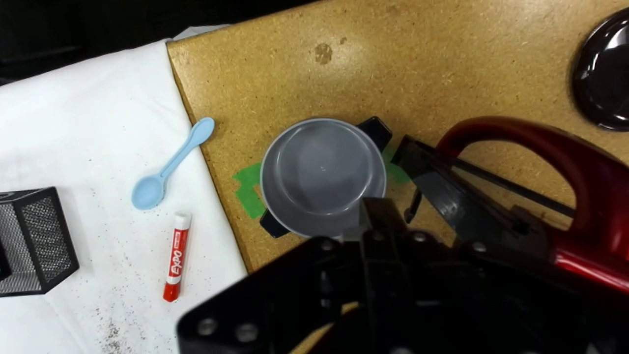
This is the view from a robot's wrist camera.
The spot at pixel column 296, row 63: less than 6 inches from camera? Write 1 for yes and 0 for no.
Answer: 0
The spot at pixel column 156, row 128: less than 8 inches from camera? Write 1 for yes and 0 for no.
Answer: 0
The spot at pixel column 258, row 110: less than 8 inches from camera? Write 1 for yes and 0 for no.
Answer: 0
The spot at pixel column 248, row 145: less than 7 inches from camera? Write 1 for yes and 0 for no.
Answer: 0
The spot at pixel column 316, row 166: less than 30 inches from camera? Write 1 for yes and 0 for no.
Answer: 1
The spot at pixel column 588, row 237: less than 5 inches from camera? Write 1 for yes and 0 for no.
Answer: 0
